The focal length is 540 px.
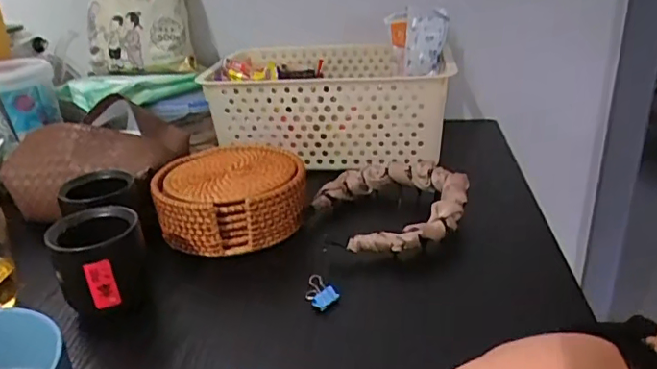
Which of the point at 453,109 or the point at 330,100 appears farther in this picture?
the point at 453,109

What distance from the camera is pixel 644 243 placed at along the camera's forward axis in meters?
1.703

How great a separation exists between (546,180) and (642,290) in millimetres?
1055

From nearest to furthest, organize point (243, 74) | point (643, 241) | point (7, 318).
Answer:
point (7, 318) → point (243, 74) → point (643, 241)

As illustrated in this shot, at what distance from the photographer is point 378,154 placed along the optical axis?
0.628 m

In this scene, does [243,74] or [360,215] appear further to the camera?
[243,74]

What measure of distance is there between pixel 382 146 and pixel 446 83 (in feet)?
0.337

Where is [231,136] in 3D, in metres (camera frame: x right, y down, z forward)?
(-0.116, -0.057, 0.646)

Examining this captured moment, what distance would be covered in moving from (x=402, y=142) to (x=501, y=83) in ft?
0.646

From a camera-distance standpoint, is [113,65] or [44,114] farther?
[113,65]

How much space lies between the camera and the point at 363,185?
574 millimetres

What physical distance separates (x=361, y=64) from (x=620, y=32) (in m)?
0.344

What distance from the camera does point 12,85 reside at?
60.8 cm

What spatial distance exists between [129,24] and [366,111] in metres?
0.351

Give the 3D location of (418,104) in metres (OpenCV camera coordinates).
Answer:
(0.099, -0.088, 0.588)

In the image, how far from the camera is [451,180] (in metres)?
0.514

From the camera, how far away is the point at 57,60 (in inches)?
31.02

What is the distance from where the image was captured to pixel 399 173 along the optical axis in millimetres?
575

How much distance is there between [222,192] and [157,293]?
0.380ft

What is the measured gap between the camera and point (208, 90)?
0.621 meters

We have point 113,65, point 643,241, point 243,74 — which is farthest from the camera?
point 643,241

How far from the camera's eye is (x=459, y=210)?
48.4cm

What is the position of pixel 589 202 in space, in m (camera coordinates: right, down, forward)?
(0.411, 0.028, 0.843)
